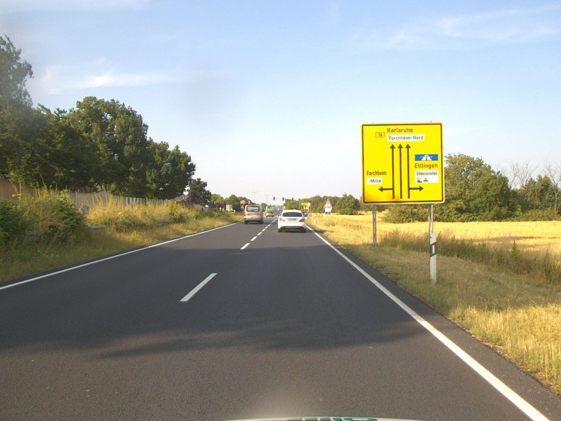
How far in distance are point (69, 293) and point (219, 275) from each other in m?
3.54

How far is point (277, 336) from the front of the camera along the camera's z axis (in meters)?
6.80

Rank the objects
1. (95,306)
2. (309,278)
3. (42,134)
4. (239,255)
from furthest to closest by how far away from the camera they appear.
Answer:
(42,134), (239,255), (309,278), (95,306)

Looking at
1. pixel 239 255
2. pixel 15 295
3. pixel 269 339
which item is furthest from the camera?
pixel 239 255

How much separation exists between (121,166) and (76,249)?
58561 mm

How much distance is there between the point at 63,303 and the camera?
9.13 m

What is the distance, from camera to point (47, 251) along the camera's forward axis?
16.2 m

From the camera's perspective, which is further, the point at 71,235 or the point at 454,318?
the point at 71,235

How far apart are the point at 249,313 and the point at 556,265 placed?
10.3 m

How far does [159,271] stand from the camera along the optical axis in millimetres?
13836

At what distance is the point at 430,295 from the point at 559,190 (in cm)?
6884

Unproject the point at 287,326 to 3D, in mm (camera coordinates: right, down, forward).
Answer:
(92, 1456, 7465)

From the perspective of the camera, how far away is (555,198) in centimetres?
6707

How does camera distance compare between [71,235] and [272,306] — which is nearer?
[272,306]

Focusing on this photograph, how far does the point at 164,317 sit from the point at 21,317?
1984 mm

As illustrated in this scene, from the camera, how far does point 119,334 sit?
6.95 meters

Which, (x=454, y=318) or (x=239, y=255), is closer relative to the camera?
(x=454, y=318)

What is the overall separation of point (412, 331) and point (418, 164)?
17434 mm

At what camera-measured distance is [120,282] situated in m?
11.6

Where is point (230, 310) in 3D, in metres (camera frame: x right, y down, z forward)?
(-0.76, 1.44, 8.63)

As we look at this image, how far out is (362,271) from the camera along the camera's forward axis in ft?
45.2

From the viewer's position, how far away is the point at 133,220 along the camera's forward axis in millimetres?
27116

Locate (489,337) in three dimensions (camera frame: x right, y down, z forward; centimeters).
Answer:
(251, 146, 673)
